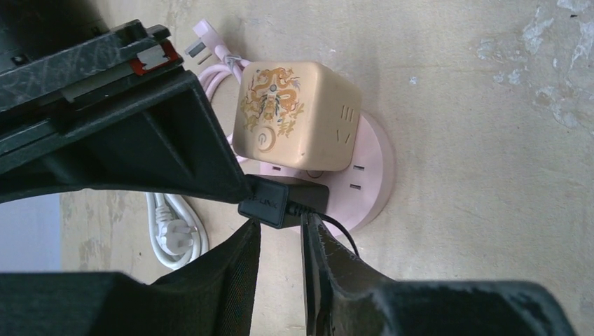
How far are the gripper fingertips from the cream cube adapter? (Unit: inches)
Estimated at 2.4 in.
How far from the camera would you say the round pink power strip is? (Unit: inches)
Approximately 7.9 in.
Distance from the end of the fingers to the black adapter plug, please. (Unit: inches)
0.7 in in a straight line.
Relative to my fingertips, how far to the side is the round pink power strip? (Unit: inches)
1.8 in to the right.
